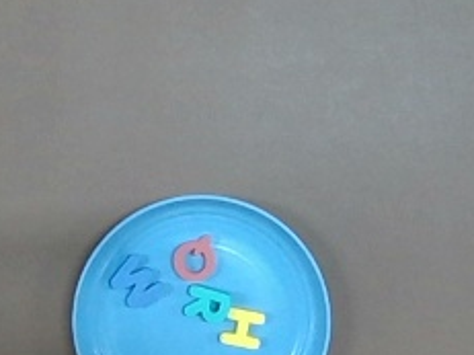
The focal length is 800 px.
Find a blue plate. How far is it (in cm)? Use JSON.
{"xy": [200, 298], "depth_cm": 61.8}
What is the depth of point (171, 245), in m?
0.612
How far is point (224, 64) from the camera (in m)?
0.599
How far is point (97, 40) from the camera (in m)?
0.595
